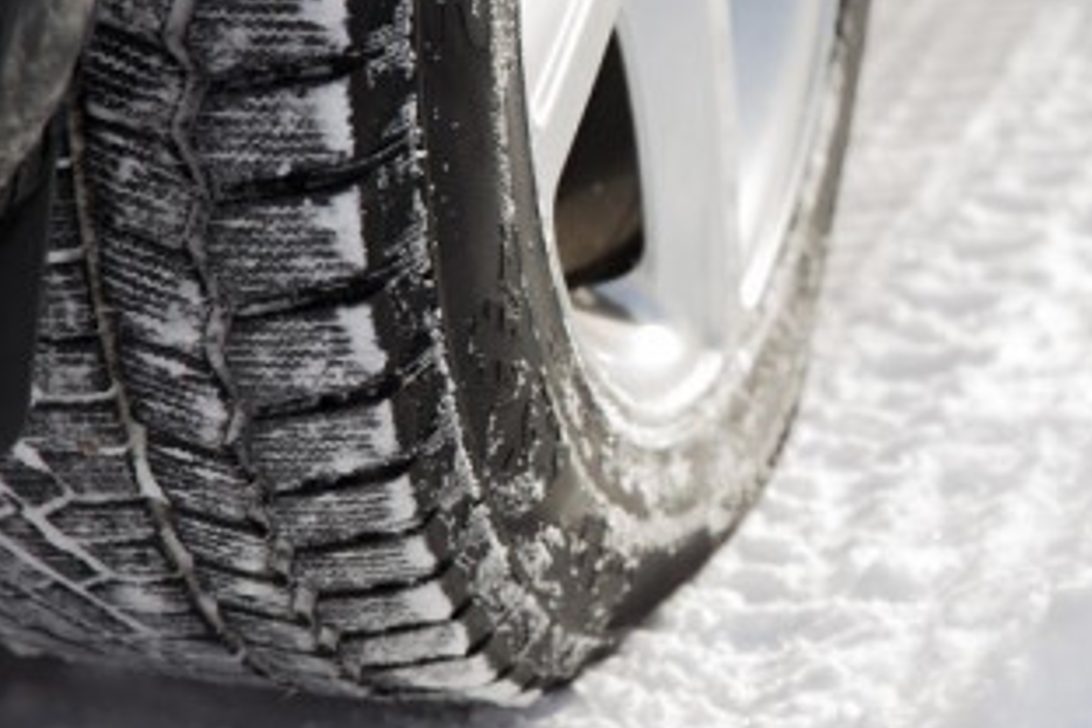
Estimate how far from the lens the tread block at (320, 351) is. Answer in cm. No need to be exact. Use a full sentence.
Relative to the camera, the tread block at (320, 351) sits at a depth of 93 centimetres.
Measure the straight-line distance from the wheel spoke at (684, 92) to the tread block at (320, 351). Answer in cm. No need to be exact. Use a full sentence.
The wheel spoke at (684, 92) and the tread block at (320, 351) sit about 26 centimetres from each other.
